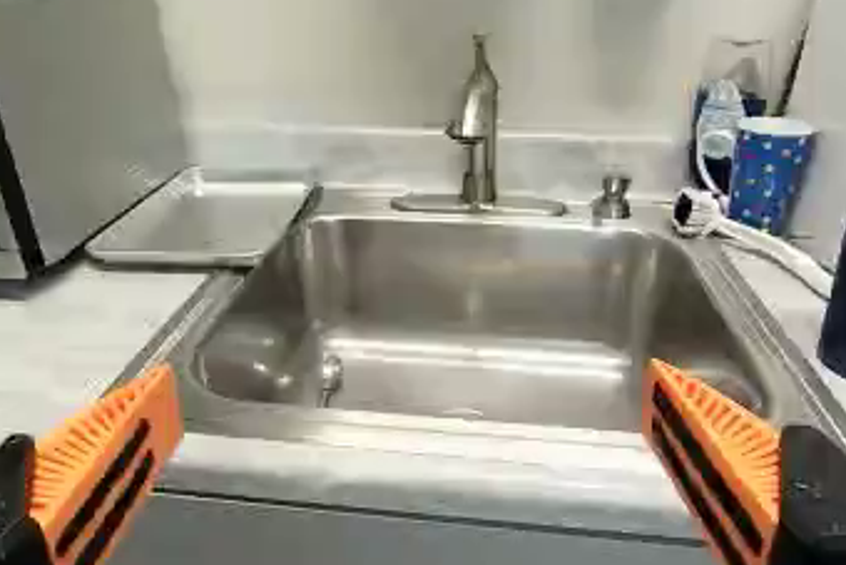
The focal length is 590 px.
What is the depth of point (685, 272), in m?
0.737
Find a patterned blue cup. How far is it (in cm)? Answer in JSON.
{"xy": [772, 170], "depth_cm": 73.2}
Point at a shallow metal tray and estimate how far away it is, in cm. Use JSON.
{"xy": [200, 220], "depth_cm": 83.5}
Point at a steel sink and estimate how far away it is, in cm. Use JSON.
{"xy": [483, 307], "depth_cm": 87.8}
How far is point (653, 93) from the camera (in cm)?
88.5
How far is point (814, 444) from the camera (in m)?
0.129
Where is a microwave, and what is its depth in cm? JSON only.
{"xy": [63, 108], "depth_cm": 67.6}
